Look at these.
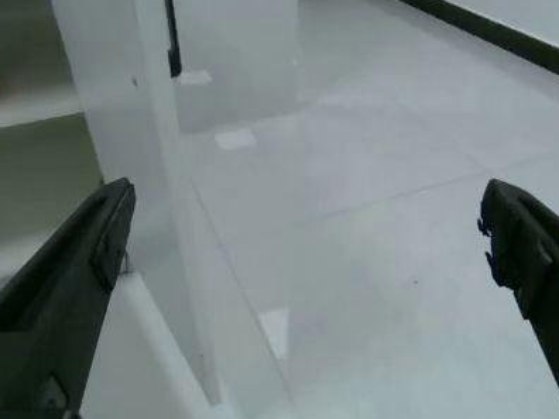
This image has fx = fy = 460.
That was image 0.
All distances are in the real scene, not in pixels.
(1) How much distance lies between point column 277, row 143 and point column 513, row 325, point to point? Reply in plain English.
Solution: About 0.8 m.
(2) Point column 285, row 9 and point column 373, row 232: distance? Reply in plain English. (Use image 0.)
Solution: Approximately 0.7 m.
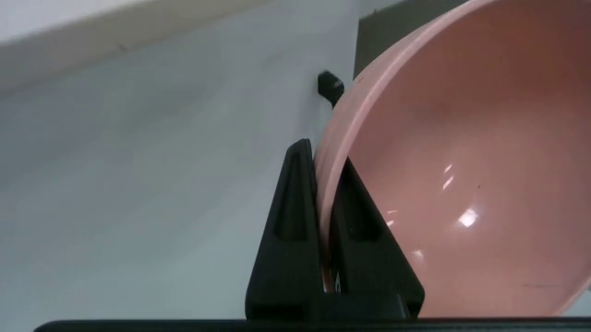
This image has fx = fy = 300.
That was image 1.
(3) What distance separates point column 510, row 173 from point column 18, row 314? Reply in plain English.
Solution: 0.3 m or so.
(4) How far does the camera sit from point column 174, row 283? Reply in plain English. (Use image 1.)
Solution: Estimated at 0.3 m.
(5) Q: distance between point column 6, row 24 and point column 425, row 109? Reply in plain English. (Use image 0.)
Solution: Roughly 1.2 m in a straight line.
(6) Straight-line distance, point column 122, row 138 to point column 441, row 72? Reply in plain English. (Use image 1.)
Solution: About 0.2 m.
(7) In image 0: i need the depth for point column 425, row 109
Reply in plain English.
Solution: I'd say 1.5 m.
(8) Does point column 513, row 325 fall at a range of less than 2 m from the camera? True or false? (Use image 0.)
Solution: true
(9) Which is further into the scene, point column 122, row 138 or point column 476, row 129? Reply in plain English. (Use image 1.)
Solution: I think point column 122, row 138.
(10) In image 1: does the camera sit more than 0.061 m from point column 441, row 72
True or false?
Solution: true
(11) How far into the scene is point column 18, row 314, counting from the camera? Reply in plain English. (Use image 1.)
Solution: Close to 0.2 m.
